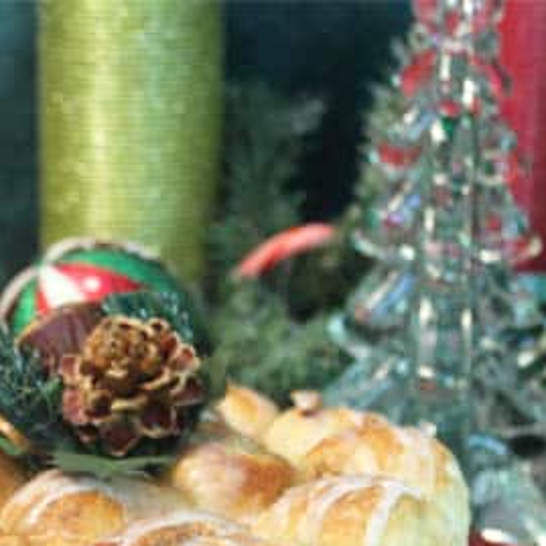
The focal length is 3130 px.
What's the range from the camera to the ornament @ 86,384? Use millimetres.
I'd say 869 millimetres.

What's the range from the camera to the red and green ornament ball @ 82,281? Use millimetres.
I'd say 1056 millimetres.

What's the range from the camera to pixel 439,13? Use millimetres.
I'd say 1068 millimetres.

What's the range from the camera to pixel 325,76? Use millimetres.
I'd say 1273 millimetres.

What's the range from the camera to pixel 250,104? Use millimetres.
I'd say 1229 millimetres.

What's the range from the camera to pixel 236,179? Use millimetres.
I'd say 1226 millimetres.

